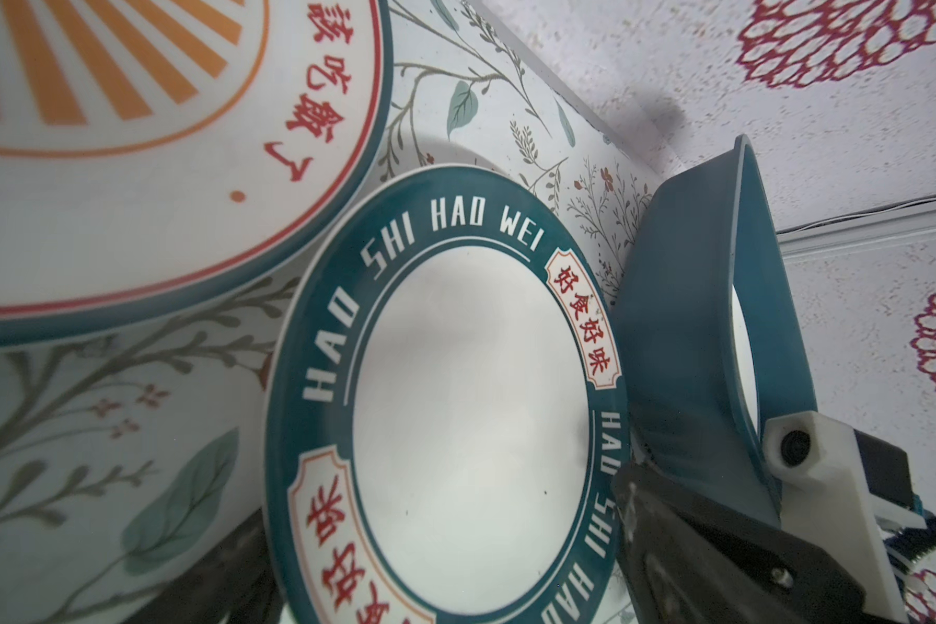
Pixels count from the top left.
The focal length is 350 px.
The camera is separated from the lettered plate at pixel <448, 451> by 12.6 cm.
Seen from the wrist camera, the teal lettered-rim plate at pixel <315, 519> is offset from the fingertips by 3.5 cm to the left.
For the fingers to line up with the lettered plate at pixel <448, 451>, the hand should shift 0.4 cm to the left.
